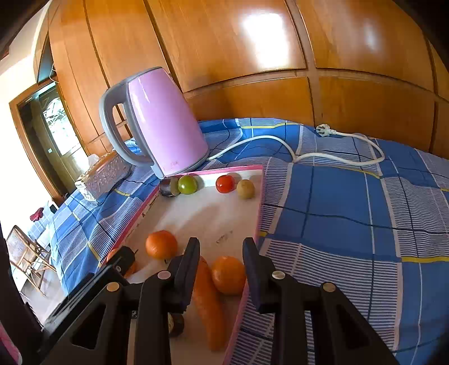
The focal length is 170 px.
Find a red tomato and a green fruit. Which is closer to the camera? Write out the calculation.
Red tomato: pixel (225, 183), depth ≈ 25.8 cm
Green fruit: pixel (187, 185), depth ≈ 28.5 cm
Compare the depths: 25.8 < 28.5
Closer to the camera: red tomato
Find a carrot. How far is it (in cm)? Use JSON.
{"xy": [204, 294], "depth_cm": 13.1}
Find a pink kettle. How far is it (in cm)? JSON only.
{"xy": [164, 127], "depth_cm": 30.4}
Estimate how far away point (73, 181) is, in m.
2.841
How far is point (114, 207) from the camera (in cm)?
37.7
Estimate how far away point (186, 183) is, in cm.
28.5
